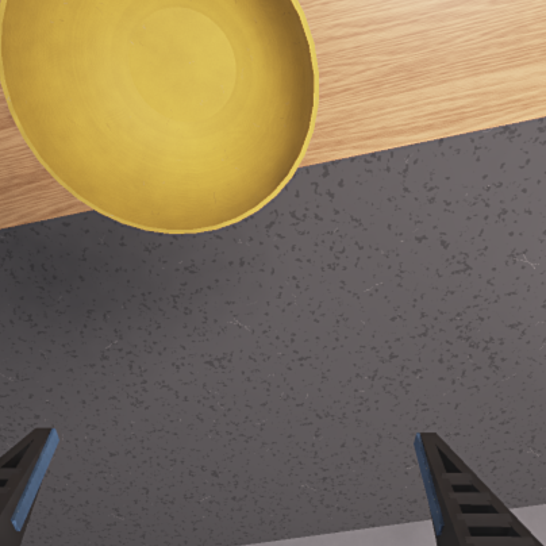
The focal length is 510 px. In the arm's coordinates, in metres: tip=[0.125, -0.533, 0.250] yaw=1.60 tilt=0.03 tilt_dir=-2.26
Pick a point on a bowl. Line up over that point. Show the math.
Bowl: at (160, 85)
Where the gripper would land: (274, 121)
Gap right in the image ≈ -0.086 m
Gap up in the image ≈ 0.017 m
Image right, in the arm's axes = (cos(yaw), sin(yaw)) = (cos(1.60), sin(1.60)) = (-0.029, 1.000)
Image up, in the arm's axes = (-sin(yaw), cos(yaw)) = (-1.000, -0.029)
Move = gap right × image right + gap up × image up = -0.086 × (-0.029, 1.000) + 0.017 × (-1.000, -0.029) = (-0.015, -0.086) m
New position = tip + move = (0.125, -0.533) + (-0.015, -0.086) = (0.110, -0.619) m
Distance to move = √((-0.015)² + (-0.086)²) = 0.087 m
Lined up before the move (within 0.02 m)? 0.087 ≥ 0.02, so no
